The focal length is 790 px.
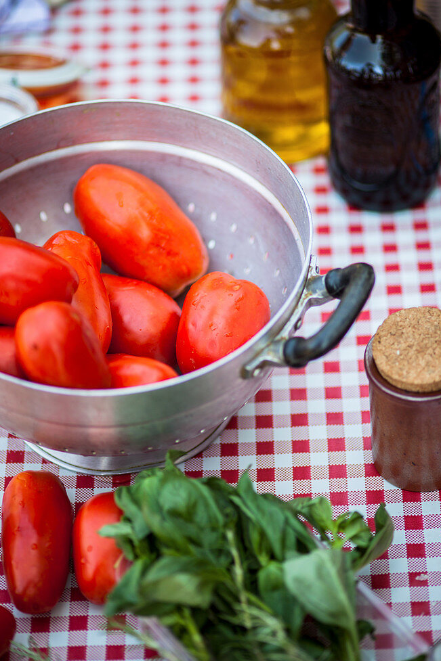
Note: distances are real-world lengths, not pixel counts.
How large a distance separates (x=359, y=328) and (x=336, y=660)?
0.41 meters

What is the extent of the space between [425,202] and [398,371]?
42 centimetres

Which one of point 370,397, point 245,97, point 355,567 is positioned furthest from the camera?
point 245,97

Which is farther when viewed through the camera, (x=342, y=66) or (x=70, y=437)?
(x=342, y=66)

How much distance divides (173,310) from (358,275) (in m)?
0.21

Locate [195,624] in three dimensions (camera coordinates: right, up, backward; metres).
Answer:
(-0.02, -0.20, -0.54)

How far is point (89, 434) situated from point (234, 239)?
329mm

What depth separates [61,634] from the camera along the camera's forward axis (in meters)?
0.65

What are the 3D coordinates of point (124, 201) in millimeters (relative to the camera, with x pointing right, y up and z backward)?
(-95, 128, -781)

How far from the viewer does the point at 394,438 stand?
2.26 ft

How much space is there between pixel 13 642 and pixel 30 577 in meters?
0.05

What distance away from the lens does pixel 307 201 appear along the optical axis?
68cm

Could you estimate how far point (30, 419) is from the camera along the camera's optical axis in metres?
0.61

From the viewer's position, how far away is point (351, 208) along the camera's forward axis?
1.00m

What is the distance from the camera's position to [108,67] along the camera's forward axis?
120 centimetres

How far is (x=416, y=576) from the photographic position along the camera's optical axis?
2.22 ft

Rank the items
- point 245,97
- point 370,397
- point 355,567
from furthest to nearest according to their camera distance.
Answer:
point 245,97 → point 370,397 → point 355,567

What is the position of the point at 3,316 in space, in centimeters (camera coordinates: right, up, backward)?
(-18, 1, -65)

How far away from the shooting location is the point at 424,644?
0.54 m

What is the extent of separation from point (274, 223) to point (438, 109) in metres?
0.27

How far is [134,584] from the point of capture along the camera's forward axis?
0.54 metres

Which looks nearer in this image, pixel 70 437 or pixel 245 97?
pixel 70 437

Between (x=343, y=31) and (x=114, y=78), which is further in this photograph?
(x=114, y=78)
